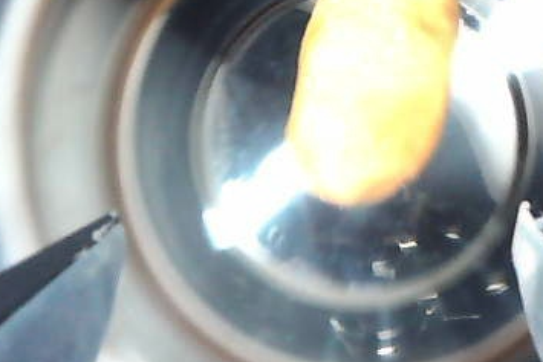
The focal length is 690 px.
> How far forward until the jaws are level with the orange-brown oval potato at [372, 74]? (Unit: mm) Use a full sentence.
The remaining forward travel before the fingers are even with the orange-brown oval potato at [372, 74] is 74 mm.
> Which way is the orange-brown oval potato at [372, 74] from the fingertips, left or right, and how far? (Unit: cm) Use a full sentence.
Relative to the jaws, the side-to-side position of the orange-brown oval potato at [372, 74] is 1.2 cm right.
